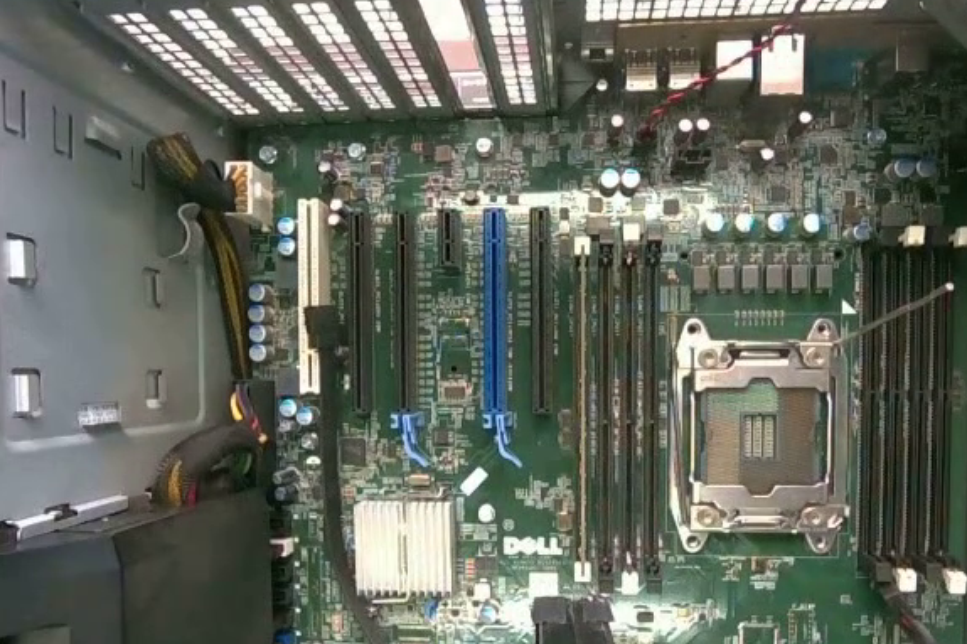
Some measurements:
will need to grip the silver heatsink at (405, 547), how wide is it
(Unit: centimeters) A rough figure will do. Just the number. 4
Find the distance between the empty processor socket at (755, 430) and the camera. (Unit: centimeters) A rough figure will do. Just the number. 29
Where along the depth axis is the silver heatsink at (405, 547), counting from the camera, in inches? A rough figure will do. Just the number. 12
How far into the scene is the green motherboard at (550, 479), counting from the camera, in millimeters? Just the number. 301
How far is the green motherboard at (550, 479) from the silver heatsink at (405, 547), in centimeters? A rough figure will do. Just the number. 7
